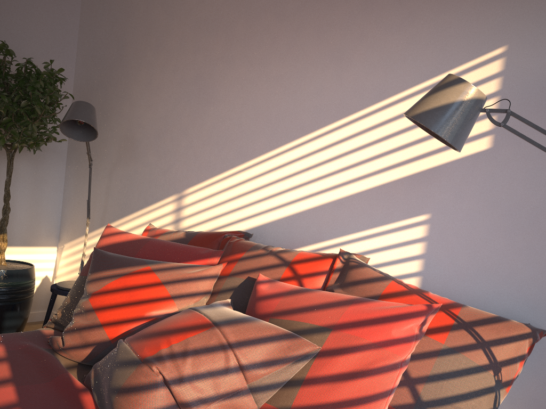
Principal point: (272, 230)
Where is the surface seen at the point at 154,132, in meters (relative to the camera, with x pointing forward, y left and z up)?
(3.10, 0.77, 0.64)

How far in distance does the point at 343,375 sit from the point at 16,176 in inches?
127

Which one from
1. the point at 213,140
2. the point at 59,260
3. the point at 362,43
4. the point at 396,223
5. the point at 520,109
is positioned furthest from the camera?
the point at 59,260

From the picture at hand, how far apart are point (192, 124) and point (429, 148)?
1.50m

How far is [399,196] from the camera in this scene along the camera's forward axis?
6.49 ft

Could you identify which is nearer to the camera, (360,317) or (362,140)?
(360,317)

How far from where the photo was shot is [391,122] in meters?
2.01

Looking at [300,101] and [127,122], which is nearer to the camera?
[300,101]

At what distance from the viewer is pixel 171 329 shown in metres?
1.44

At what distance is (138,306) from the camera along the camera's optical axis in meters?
1.84

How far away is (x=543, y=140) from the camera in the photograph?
5.39ft

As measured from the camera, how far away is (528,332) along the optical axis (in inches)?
60.4

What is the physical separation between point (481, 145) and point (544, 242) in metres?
0.42

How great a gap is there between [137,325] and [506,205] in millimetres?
1437

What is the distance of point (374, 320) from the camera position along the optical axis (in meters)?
1.40

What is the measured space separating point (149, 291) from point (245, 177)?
92 cm

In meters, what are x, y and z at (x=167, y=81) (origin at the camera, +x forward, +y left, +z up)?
(3.03, 0.68, 0.96)

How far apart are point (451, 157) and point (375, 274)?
0.55 meters

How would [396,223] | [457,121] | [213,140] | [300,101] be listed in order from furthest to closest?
[213,140] → [300,101] → [396,223] → [457,121]

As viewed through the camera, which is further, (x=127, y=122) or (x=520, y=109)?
(x=127, y=122)

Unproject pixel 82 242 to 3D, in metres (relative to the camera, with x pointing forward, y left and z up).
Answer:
(3.65, 1.47, -0.09)

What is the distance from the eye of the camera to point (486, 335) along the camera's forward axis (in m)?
1.51

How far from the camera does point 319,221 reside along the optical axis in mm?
2235
